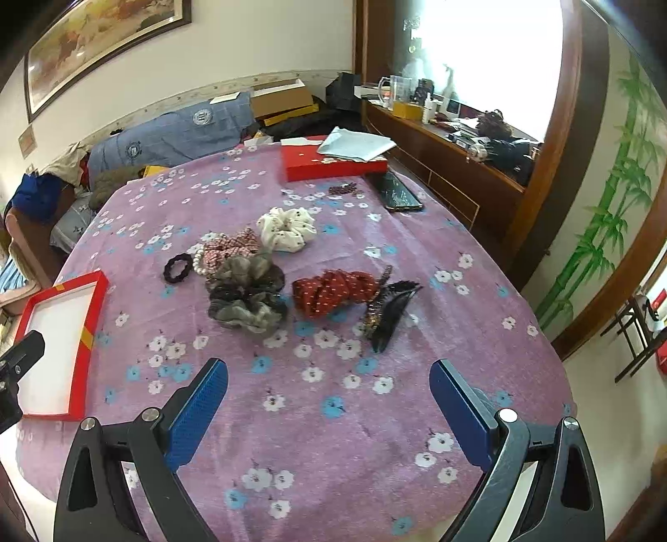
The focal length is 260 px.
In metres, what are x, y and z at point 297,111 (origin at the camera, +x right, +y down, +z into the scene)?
(-0.175, -0.964, 1.154)

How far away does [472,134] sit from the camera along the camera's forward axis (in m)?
0.503

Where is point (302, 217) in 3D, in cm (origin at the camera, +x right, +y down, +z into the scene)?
(-4.1, -10.7, 38.1)

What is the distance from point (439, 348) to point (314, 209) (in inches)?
12.51

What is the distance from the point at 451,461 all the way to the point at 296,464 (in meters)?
0.148

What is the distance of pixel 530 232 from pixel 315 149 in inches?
21.43

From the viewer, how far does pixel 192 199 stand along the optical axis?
49.7 centimetres

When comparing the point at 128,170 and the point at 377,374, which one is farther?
the point at 128,170

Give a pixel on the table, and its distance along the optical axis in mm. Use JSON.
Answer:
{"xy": [479, 300], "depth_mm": 313}

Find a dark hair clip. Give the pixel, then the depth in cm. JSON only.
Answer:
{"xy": [389, 316], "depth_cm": 26.2}

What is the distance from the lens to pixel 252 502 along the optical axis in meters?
0.162

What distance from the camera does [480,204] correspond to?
1.725 ft

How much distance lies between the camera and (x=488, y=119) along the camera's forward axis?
0.452 meters

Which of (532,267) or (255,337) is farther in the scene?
(532,267)

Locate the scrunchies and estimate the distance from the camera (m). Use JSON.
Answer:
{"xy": [249, 292], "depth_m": 0.274}

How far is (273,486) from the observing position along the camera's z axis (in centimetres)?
17.5

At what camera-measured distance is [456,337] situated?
278mm

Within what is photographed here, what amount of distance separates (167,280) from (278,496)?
0.327m

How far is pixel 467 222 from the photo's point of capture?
0.595m

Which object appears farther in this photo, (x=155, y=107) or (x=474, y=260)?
(x=155, y=107)
